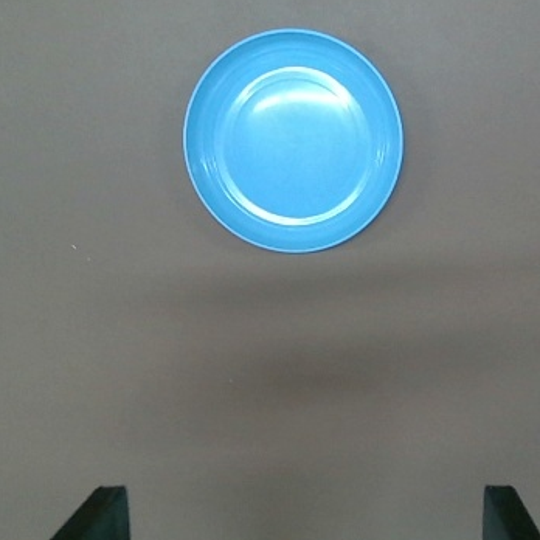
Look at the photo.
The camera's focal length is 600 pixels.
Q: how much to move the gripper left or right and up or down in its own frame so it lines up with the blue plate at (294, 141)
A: 3.8 centimetres to the left, then 14.7 centimetres up
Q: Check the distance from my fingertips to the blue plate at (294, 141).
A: Approximately 43.2 centimetres
